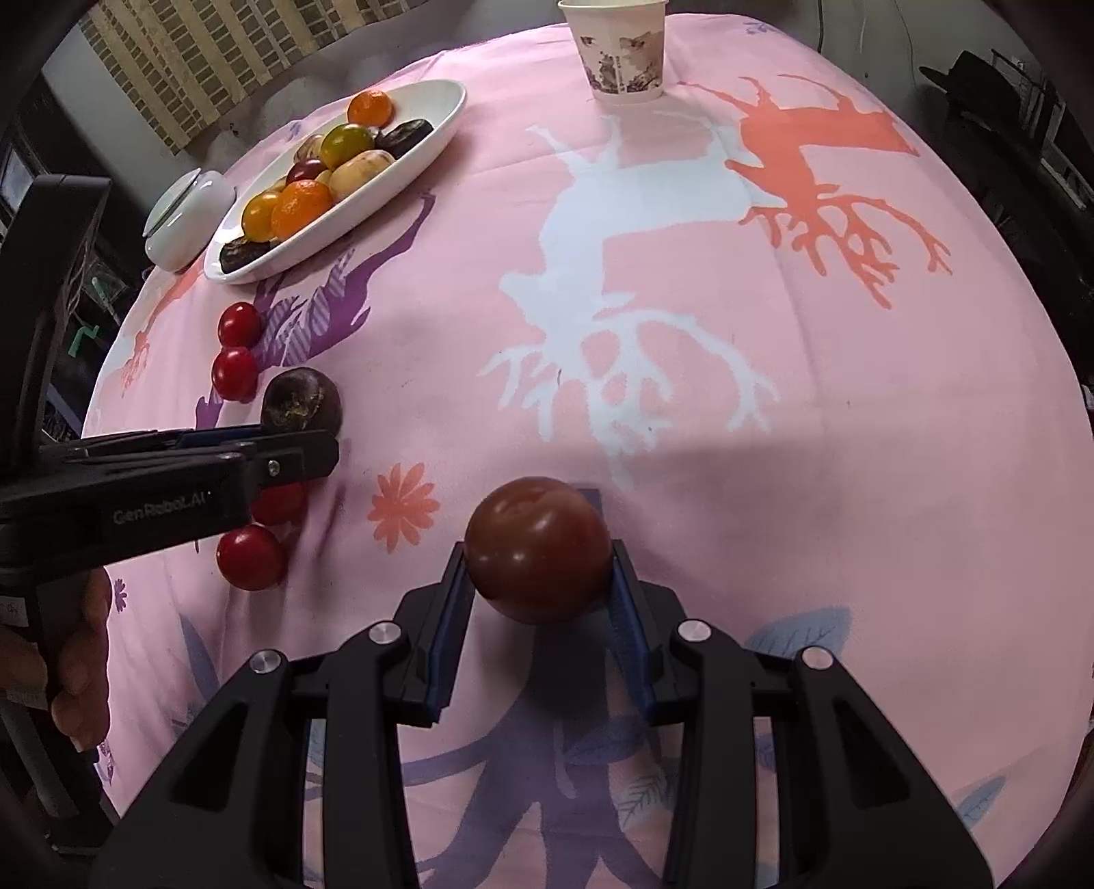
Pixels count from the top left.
Input: Does the brown tomato have a width larger than 0.015m? Reply YES or NO.
Output: YES
Input: I'd like the distance from the camera to the brown tomato.
Output: 0.096m
